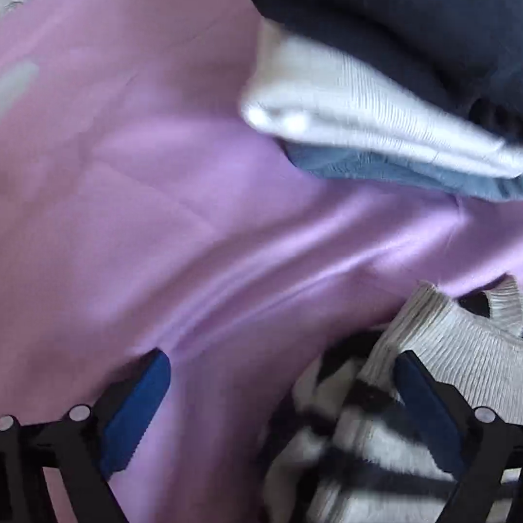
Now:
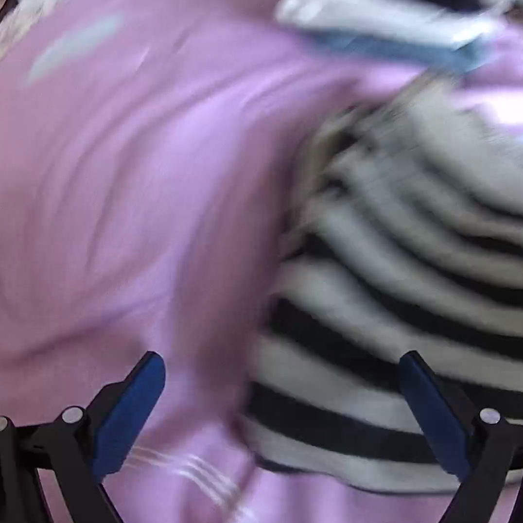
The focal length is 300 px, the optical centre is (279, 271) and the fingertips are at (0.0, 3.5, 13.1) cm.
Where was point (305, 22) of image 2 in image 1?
[287, 132]
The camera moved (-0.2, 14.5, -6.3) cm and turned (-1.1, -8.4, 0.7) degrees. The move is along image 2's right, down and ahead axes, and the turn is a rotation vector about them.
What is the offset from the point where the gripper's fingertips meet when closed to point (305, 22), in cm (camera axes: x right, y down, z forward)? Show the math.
Match in image 1: (287, 132)
Lens distortion: too large to triangulate
Depth ≈ 17.9 cm
Right of the camera ≈ 2.1 cm
Down from the camera ≈ -20.1 cm
From the fingertips = (right, down, depth) - fingertips = (2.1, -20.1, 17.9) - (0.0, 3.5, 13.1) = (2.1, -23.6, 4.8) cm
Is that point where the fingertips would close? no
